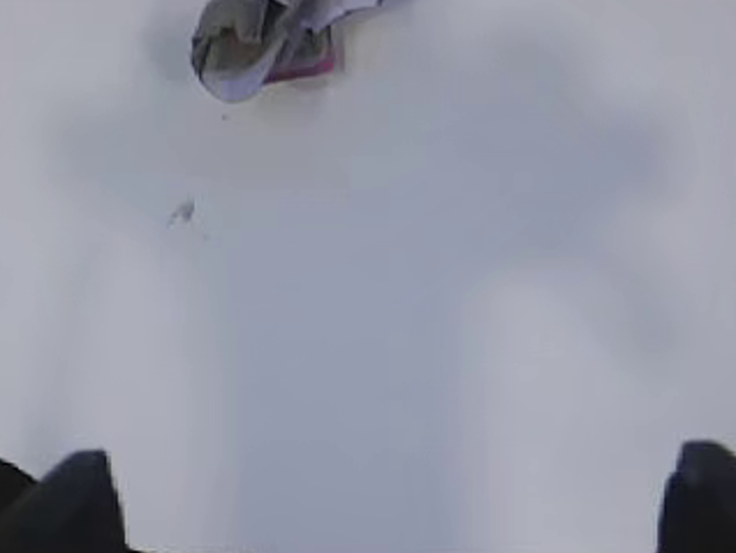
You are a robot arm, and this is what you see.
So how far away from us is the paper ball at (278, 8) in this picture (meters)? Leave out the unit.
0.292
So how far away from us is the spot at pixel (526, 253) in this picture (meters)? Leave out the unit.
0.311
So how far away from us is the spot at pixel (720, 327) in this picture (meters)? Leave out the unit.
0.305
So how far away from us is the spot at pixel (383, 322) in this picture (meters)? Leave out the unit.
0.316
